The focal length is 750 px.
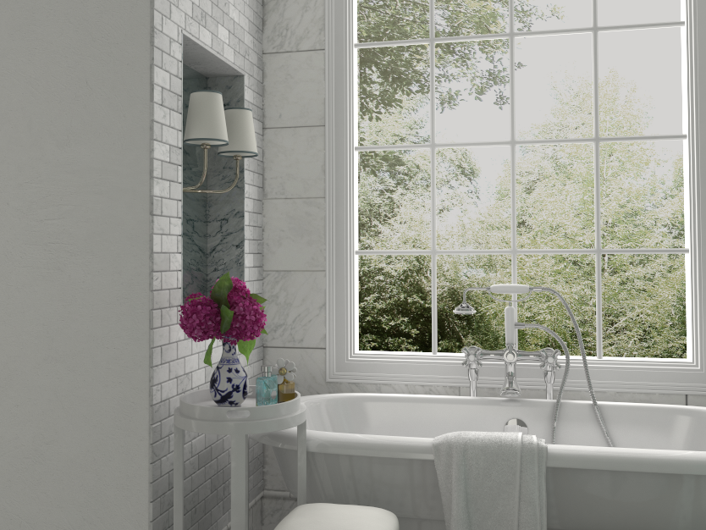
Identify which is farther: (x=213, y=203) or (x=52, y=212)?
(x=213, y=203)

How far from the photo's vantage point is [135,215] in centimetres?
264

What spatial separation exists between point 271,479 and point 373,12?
6506 mm

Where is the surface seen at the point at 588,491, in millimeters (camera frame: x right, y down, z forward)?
(770, 739, 2505)

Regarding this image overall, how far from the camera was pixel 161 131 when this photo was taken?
268 cm

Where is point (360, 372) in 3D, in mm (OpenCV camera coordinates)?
(34, 530, 3716)

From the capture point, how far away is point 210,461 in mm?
3165

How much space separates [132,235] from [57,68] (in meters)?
0.69

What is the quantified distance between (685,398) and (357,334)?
1531mm

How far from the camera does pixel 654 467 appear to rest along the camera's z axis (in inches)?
94.4

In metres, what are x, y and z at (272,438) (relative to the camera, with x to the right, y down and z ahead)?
(-0.29, 0.63, 2.73)

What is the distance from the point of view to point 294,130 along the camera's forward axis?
3772mm

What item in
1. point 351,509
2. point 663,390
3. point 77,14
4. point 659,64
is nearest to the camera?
point 351,509

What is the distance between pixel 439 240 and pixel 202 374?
5.92 meters

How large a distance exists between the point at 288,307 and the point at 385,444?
1340mm

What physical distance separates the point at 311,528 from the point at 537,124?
277 inches

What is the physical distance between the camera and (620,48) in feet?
27.2

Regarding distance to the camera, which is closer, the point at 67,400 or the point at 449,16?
the point at 67,400

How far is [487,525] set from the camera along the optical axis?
2.47 metres

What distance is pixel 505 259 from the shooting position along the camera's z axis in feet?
28.1

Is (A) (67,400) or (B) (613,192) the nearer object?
(A) (67,400)

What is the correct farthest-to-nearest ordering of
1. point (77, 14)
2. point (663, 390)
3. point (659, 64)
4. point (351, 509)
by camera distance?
point (659, 64) → point (663, 390) → point (77, 14) → point (351, 509)

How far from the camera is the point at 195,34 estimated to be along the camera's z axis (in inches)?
117
